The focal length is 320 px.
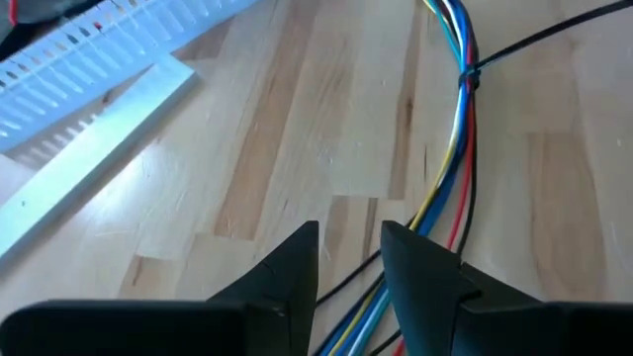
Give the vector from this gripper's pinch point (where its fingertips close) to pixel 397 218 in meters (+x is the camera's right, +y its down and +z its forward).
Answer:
(0.033, 0.001, 0.068)

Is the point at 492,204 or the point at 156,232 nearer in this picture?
the point at 492,204

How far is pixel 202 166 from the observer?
0.770ft

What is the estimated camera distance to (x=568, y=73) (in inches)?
7.42

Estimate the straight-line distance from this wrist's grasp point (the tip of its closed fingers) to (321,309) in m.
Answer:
0.075

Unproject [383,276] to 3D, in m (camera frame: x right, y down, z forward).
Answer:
(0.033, 0.049, 0.166)

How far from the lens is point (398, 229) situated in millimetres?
96

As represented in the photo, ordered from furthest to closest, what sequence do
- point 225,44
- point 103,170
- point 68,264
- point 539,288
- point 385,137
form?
1. point 225,44
2. point 103,170
3. point 68,264
4. point 385,137
5. point 539,288

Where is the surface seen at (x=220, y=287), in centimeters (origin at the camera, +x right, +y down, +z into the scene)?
(-5.8, 6.3, 18.8)

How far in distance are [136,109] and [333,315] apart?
0.239 meters

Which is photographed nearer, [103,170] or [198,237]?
[198,237]

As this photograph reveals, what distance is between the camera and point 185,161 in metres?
0.242

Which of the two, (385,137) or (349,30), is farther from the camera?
(349,30)

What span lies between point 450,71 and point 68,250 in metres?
0.300

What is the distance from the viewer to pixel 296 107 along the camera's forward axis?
23.6cm

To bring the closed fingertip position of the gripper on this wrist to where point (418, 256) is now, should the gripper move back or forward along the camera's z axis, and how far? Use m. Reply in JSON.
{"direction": "back", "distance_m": 0.032}

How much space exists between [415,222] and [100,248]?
217mm

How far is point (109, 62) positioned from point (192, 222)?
0.194 metres

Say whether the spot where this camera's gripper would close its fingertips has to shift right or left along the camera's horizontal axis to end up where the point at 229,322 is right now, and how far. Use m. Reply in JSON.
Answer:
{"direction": "left", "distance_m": 0.020}

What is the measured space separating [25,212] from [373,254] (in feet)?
0.918

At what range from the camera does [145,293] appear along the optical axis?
0.200 meters

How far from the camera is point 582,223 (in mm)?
152

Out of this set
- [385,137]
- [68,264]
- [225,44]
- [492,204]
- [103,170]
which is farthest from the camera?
[225,44]

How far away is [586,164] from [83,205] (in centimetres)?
33.7

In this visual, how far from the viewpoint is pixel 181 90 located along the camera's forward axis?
0.904ft

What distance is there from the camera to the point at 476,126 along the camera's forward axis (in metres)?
0.189

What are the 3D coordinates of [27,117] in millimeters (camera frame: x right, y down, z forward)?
(-279, -61, 302)
